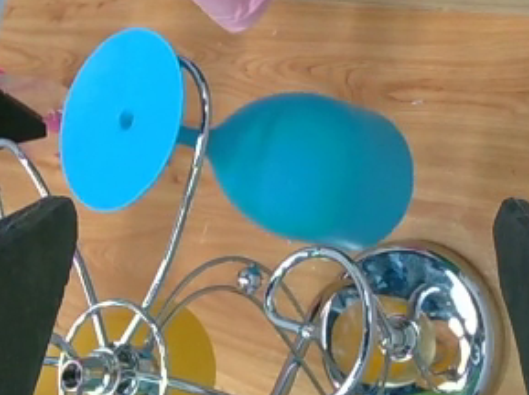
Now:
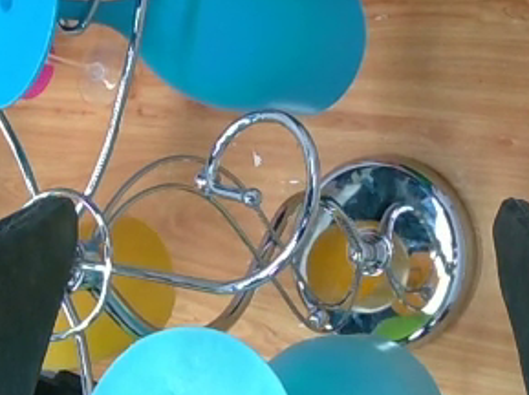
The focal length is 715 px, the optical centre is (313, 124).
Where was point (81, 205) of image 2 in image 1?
[138, 318]
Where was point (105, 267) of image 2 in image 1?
[161, 381]
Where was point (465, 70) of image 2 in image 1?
[498, 160]
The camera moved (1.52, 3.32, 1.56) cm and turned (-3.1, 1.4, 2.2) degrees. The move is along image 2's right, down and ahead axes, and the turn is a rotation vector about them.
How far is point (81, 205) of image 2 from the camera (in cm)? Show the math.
Match in image 1: (138, 318)
Lens distortion: small
With the camera's turn undone = (138, 318) rotated by (3.1, -1.4, -2.2) degrees = (129, 285)
Disparity in y = 285 - 205 = 80 px
Pixels from centre = 285 - 124 = 161 px
Depth = (focal length × move down - pixels from centre × move ahead) / disparity = (715 × 3.32 - 161 × 1.56) / 80 = (2373.8 - 251.16) / 80 = 2122.64 / 80 = 26.5 cm
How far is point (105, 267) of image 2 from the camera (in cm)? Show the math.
Match in image 1: (161, 381)
Lens distortion: small
With the camera's turn undone = (161, 381) rotated by (3.1, -1.4, -2.2) degrees = (155, 345)
Disparity in y = 345 - 267 = 78 px
Pixels from centre = 345 - 124 = 221 px
Depth = (focal length × move down - pixels from centre × move ahead) / disparity = (715 × 3.32 - 221 × 1.56) / 78 = (2373.8 - 344.76) / 78 = 2029.04 / 78 = 26.0 cm
